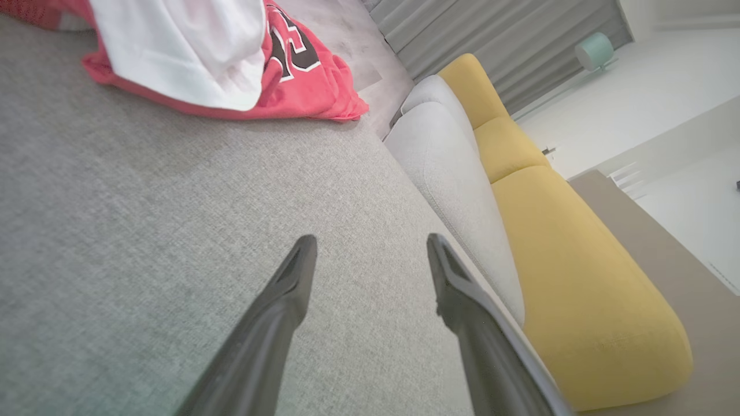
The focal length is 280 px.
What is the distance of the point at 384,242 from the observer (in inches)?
9.66

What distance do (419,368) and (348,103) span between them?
250 millimetres

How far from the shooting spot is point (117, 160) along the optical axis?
4.53 inches

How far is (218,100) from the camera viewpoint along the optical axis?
0.125m

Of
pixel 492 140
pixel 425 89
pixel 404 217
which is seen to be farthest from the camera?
pixel 492 140

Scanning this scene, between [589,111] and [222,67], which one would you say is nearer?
[222,67]

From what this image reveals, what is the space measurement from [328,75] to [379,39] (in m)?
3.140

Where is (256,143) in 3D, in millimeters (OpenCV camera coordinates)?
(-73, -50, 180)

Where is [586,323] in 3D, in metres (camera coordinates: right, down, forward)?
(0.574, 0.274, 0.729)

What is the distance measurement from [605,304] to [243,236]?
93.8cm

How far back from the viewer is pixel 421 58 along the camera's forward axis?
10.697 feet

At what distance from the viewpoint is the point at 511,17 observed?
288.1 cm

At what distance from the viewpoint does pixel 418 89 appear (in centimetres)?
202.8

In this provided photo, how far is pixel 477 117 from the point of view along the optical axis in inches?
102.17

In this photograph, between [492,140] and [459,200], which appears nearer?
[459,200]

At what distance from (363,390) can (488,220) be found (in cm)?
74.2

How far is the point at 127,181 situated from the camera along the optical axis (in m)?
0.115

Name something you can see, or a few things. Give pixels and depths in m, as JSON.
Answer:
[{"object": "garment", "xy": [220, 64], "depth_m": 0.120}]
